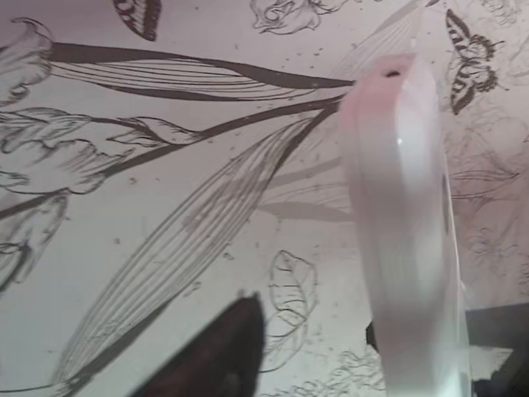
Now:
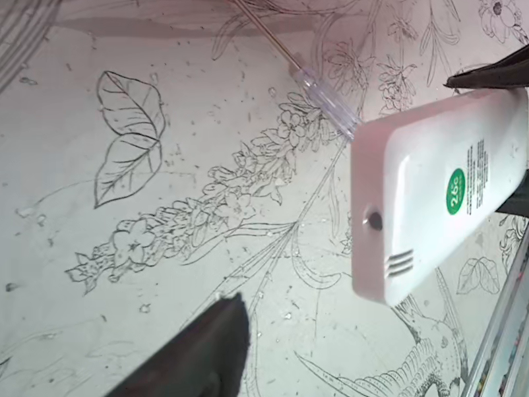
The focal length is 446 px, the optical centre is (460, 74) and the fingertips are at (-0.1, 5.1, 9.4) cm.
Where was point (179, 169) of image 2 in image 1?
[316, 350]
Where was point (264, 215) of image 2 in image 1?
out of view
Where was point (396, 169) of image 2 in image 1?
out of view
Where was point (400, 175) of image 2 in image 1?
out of view
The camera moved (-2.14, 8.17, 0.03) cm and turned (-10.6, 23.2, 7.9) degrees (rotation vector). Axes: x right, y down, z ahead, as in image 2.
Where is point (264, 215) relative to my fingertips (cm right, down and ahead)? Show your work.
In image 1: out of view, so can't triangulate
Estimated depth ~ 28.7 cm
Right of the camera ~ -12.6 cm
Down from the camera ~ 8.5 cm
From the fingertips = (right, down, depth) - fingertips = (-12.6, 8.5, 28.7) - (-0.1, 5.1, 9.4) = (-12.5, 3.4, 19.3) cm
Between the fingers? no
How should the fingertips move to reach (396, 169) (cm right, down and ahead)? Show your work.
In image 1: out of view, so can't triangulate
Estimated depth ~ 13.3 cm
Right of the camera = (x - centre x) * depth / focal length = (396 - 460) * 13.3 / 446 = -1.9 cm
Down from the camera = (y - centre y) * depth / focal length = (169 - 74) * 13.3 / 446 = 2.8 cm
From the fingertips = (right, down, depth) - fingertips = (-1.9, 2.8, 13.3) - (-0.1, 5.1, 9.4) = (-1.8, -2.3, 3.9) cm
Between the fingers? no
